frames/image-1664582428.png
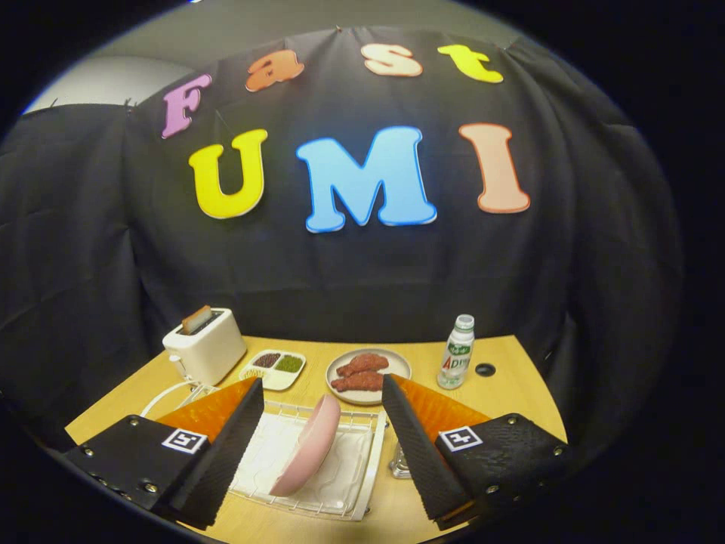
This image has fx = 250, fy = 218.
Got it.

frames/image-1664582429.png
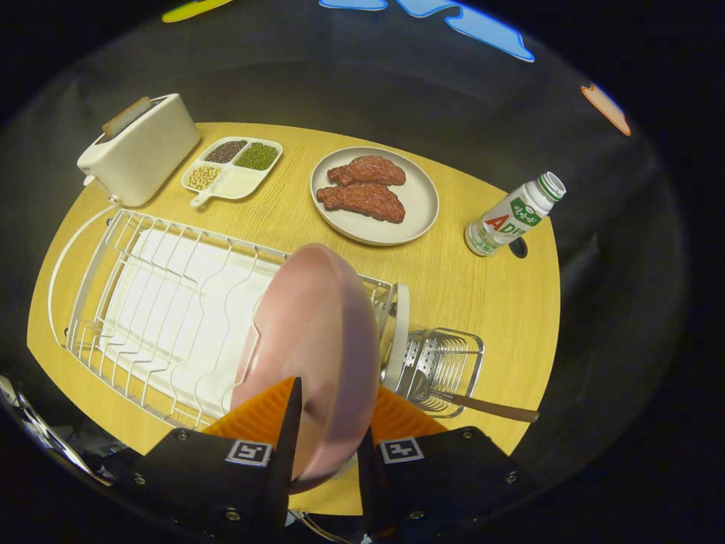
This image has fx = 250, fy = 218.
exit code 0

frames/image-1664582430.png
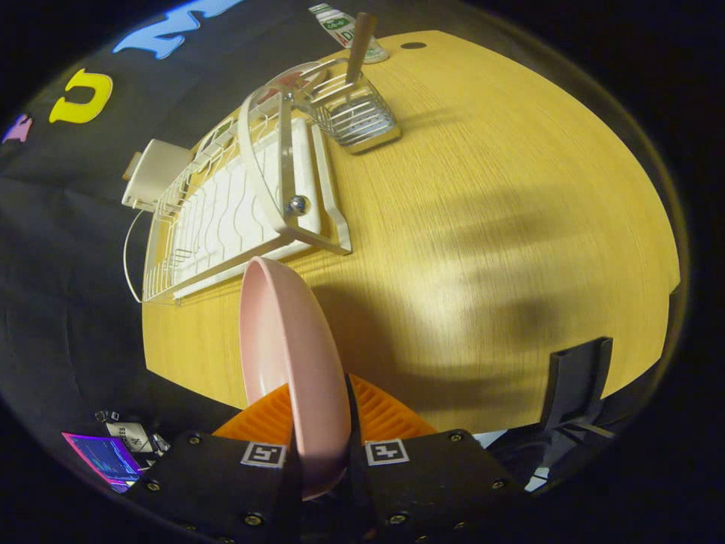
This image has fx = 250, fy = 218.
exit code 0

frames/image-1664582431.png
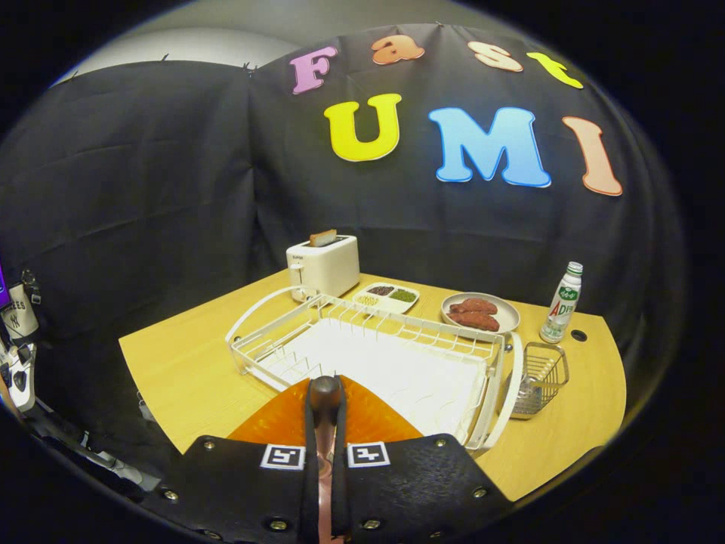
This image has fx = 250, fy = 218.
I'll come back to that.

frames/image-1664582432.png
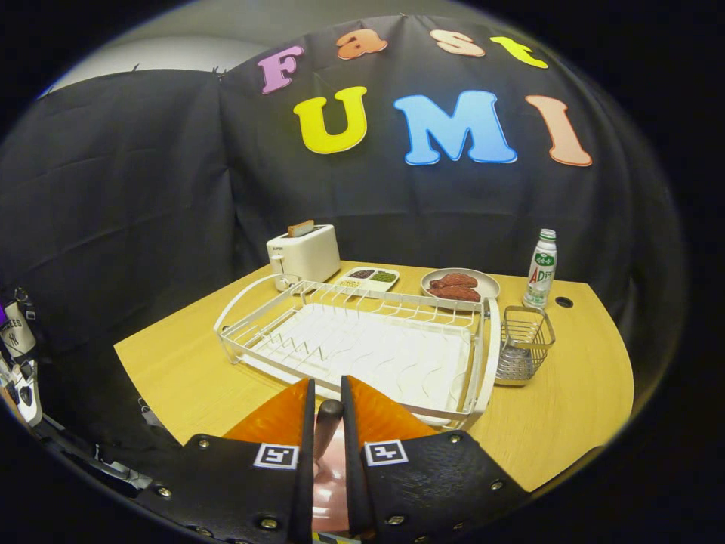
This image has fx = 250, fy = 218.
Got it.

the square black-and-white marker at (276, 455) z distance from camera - 2 in
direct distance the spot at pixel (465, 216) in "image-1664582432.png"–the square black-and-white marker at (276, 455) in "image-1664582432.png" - 31 in
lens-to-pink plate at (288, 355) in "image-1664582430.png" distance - 3 in
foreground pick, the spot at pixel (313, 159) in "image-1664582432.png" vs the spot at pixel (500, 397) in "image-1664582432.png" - the spot at pixel (500, 397) in "image-1664582432.png"
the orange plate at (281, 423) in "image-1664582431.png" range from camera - 3 in
